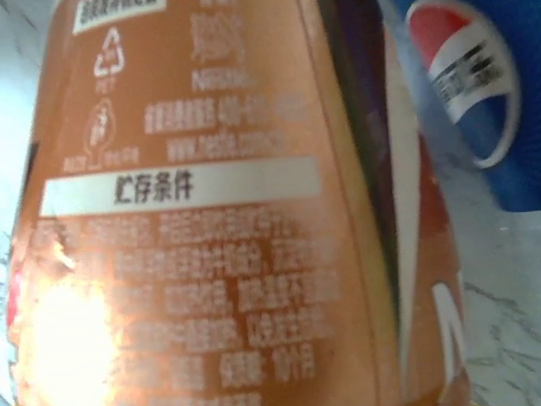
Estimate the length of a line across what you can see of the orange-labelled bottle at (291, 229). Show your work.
Physical span ≈ 6.4 cm
Edge pixels: (13, 229), (450, 229)
Apparent span = 450 - 13 = 437 px
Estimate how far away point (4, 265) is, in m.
0.112
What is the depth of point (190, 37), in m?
0.063
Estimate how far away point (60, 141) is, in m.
0.064
